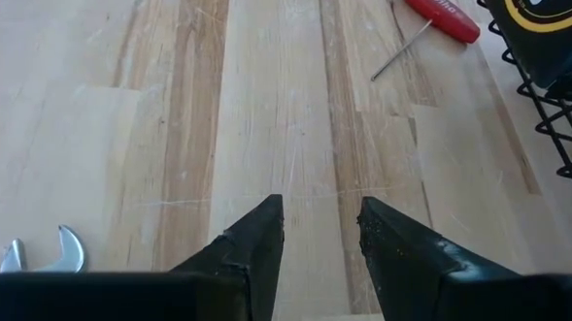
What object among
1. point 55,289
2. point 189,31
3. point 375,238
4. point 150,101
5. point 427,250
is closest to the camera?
point 55,289

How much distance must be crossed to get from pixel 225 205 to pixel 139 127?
0.207 ft

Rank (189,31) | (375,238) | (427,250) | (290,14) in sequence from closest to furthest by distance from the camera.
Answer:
(427,250) < (375,238) < (189,31) < (290,14)

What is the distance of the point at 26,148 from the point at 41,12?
94mm

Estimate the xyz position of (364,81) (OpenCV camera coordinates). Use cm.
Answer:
(5.6, -5.6, 22.1)

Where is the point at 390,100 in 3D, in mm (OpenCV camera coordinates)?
(74, -42, 219)

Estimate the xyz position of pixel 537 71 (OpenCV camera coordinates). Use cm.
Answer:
(12.2, -4.3, 14.8)

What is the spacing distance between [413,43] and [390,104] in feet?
0.246

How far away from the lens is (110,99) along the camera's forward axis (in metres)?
0.171

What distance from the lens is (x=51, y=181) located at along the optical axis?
146mm

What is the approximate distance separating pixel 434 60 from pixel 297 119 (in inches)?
5.47

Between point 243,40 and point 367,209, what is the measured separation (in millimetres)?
163

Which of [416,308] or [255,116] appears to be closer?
[416,308]

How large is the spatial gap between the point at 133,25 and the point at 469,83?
0.822ft

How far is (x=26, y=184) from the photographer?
5.63 inches

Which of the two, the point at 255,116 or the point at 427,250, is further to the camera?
the point at 255,116

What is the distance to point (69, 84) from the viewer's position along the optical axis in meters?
0.170

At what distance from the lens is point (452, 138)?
0.708ft

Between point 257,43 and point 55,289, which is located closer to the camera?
point 55,289

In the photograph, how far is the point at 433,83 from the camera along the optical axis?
237 mm

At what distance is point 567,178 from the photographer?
223 mm

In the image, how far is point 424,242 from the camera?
0.227 ft

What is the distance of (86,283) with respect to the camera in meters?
0.035
